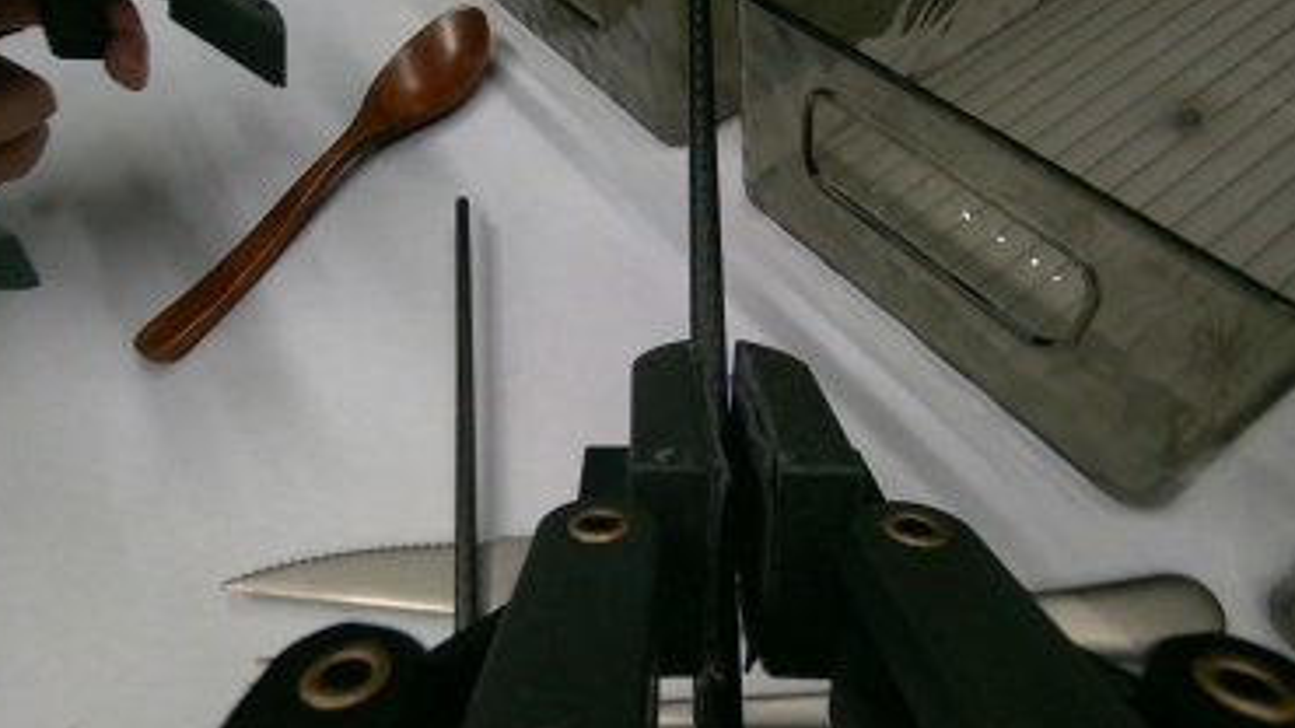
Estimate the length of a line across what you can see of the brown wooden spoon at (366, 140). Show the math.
Actual span ≈ 17.9 cm
Edge pixels: (147, 360), (486, 21)
Span in pixels = √((486 - 147)² + (360 - 21)²) = 479 px
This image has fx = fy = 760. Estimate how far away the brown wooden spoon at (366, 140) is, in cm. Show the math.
Depth = focal length · actual span / span in pixels = 760 · 17.9 / 479 = 28.4 cm
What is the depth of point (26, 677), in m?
0.20
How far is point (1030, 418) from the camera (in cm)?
18.9
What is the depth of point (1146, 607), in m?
0.16
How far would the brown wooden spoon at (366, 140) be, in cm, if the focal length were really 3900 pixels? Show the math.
Depth = focal length · actual span / span in pixels = 3900 · 17.9 / 479 = 145.7 cm
